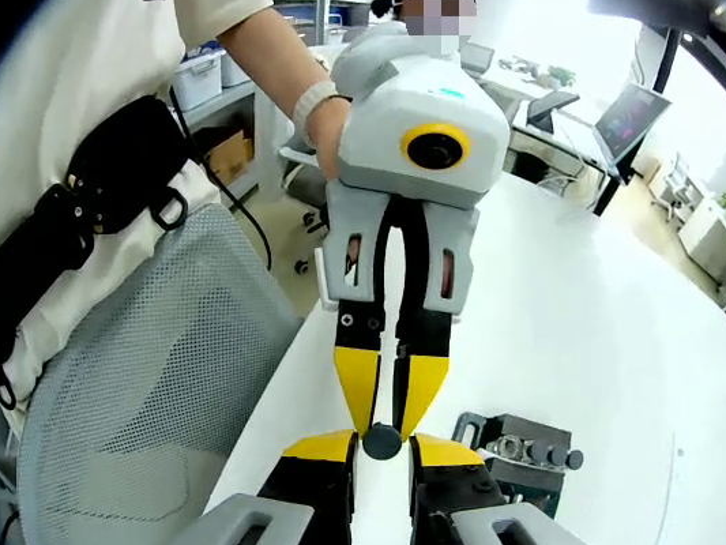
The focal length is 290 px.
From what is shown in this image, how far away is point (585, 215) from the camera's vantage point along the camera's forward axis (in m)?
0.480

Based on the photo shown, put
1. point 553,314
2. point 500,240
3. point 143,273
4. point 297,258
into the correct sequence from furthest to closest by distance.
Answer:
point 297,258, point 500,240, point 553,314, point 143,273

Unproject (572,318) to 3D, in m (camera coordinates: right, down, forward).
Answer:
(0.288, 0.057, 0.318)

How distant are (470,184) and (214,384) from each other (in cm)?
27.6

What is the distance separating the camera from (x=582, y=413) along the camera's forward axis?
9.22 inches

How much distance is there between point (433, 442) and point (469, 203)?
0.116 m

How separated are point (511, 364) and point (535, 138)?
0.493 metres

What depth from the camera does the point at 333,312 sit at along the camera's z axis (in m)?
0.314

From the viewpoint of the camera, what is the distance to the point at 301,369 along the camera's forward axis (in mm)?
272

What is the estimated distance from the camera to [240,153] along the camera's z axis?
4.614 feet

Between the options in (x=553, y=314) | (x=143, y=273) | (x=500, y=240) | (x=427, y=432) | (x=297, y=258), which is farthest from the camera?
(x=297, y=258)

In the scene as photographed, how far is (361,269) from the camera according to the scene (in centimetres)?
13.9

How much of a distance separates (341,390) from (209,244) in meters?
0.181

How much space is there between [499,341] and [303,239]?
118.4 cm

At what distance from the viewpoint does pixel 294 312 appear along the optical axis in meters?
0.310

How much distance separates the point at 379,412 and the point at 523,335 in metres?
0.194

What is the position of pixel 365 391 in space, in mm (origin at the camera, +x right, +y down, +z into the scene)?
(1, 55, 125)

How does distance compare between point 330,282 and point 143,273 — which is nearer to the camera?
point 330,282

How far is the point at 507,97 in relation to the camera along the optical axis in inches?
57.39

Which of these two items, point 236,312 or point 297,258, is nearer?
point 236,312

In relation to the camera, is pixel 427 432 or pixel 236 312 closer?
pixel 427 432

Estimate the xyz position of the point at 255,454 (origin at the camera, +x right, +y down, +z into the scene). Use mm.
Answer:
(-102, 165, 215)

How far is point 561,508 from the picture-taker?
166 millimetres
